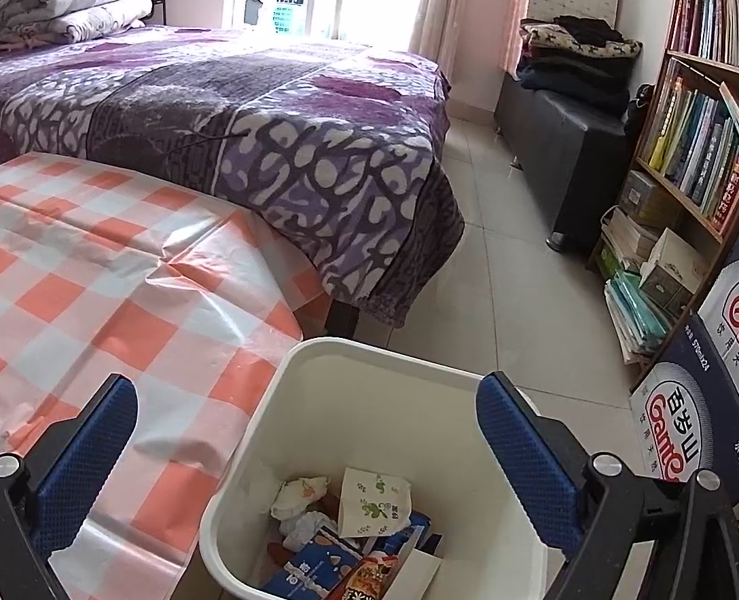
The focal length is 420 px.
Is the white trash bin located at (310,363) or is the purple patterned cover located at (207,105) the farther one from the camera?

The purple patterned cover, by depth.

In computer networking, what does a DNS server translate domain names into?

IP addresses

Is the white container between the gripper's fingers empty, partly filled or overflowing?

Partly filled

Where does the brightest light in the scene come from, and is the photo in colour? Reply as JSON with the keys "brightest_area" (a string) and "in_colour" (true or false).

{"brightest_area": "window at the top", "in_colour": true}

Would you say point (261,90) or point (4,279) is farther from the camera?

That's point (261,90).

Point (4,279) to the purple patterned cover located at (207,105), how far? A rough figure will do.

Best guess: 15 inches.

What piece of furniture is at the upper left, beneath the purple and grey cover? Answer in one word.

Bed

